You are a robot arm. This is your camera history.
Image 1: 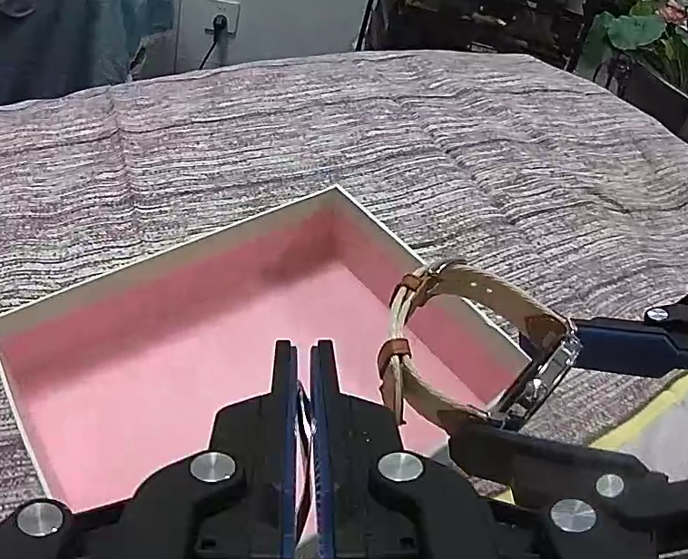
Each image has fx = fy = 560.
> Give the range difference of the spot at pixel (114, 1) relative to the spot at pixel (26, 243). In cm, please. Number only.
46.6
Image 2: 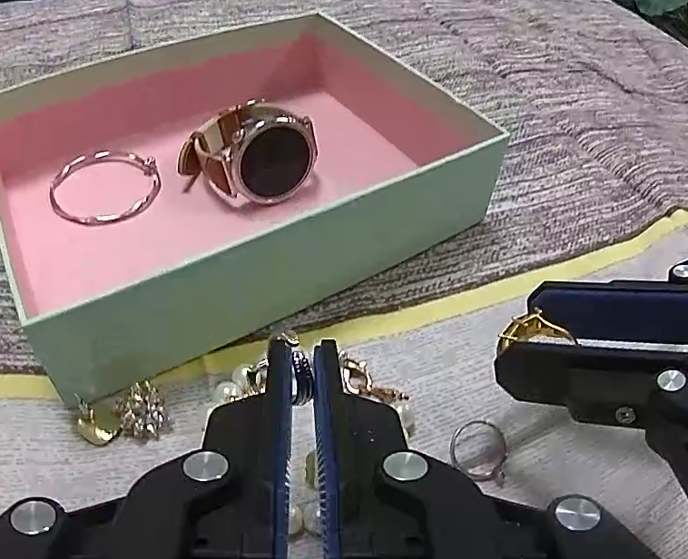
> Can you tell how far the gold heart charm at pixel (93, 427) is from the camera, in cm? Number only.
16.8
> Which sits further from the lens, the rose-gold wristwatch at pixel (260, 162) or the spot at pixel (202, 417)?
rose-gold wristwatch at pixel (260, 162)
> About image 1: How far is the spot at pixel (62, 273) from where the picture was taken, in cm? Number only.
29.4
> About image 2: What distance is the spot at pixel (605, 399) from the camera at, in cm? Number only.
11.9
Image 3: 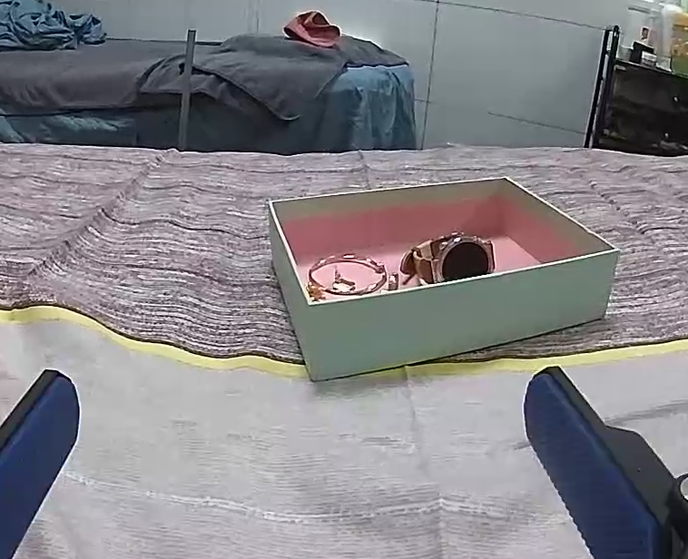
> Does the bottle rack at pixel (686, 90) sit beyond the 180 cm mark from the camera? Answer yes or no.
no
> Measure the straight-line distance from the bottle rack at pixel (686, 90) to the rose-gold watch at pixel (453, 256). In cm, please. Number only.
83.5
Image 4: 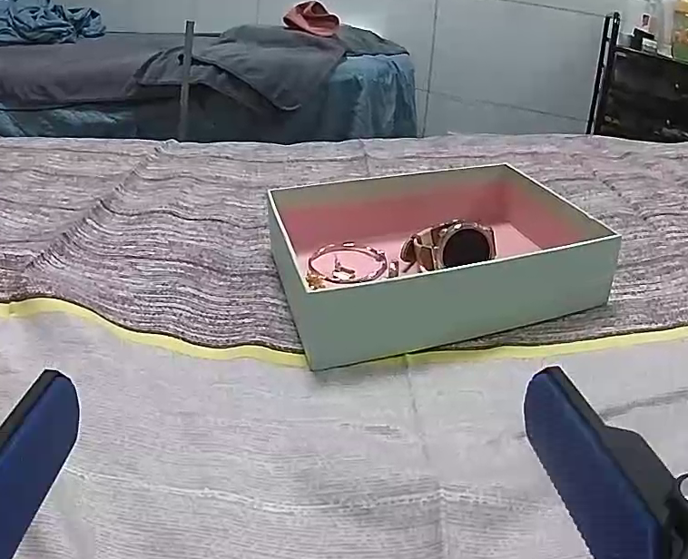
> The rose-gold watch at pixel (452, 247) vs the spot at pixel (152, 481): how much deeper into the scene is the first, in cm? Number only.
15.2
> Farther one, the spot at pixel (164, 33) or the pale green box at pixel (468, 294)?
spot at pixel (164, 33)
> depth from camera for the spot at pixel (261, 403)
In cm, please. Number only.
26.4
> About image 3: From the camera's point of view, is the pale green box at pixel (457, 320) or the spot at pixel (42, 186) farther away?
spot at pixel (42, 186)
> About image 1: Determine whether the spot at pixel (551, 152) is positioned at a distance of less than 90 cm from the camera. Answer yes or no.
yes
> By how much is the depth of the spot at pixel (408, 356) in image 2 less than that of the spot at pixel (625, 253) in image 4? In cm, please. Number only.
19.1
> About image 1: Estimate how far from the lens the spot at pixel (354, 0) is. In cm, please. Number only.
129.4
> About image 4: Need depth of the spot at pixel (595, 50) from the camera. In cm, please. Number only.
132.2
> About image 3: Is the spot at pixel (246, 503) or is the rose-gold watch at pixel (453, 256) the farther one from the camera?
rose-gold watch at pixel (453, 256)
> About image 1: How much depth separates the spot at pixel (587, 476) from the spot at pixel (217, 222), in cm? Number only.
21.7
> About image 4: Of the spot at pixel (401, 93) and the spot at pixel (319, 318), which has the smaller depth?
spot at pixel (319, 318)
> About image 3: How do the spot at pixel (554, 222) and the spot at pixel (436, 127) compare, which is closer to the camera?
spot at pixel (554, 222)
